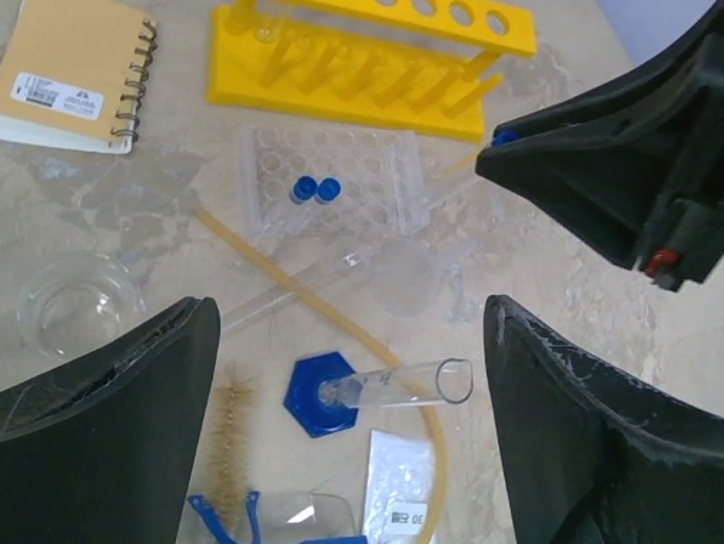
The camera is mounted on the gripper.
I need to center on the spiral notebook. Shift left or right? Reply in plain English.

That's left.

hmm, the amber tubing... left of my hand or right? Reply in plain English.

That's left.

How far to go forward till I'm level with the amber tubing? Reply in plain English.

16.6 centimetres.

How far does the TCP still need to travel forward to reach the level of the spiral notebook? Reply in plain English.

Roughly 25.2 centimetres ahead of the tips.

